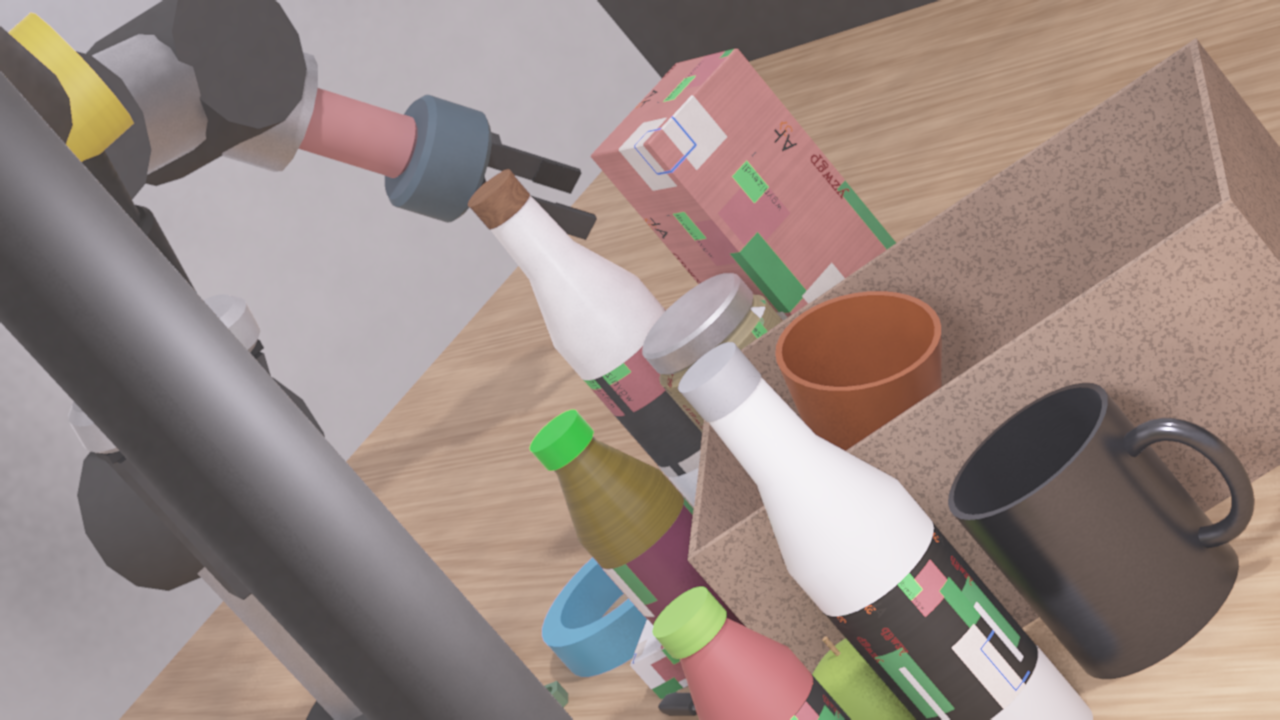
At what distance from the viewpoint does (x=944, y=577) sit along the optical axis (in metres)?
1.475

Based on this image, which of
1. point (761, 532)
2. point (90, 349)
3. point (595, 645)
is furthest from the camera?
point (595, 645)

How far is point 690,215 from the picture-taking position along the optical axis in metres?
1.871

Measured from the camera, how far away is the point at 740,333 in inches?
71.46

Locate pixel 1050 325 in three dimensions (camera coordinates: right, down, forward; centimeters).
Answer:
(18.2, -1.5, 156.2)

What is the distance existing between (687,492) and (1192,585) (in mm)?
502

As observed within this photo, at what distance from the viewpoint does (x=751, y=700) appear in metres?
1.492

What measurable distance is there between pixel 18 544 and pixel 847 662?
259.4cm

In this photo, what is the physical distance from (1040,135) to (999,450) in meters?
0.587

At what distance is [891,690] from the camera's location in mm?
1504

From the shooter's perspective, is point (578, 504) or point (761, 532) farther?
point (578, 504)

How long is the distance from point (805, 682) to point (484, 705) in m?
0.300

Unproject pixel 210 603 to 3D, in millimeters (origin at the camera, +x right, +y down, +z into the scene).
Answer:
(-503, 285, 4136)

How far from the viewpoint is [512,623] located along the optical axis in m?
2.076

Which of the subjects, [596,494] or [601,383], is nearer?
[596,494]

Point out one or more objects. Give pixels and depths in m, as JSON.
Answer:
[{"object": "mug", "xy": [1103, 526], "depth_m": 1.494}, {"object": "cup", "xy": [860, 362], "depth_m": 1.703}]

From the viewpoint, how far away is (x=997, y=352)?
5.155 ft

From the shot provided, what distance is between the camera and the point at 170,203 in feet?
13.521
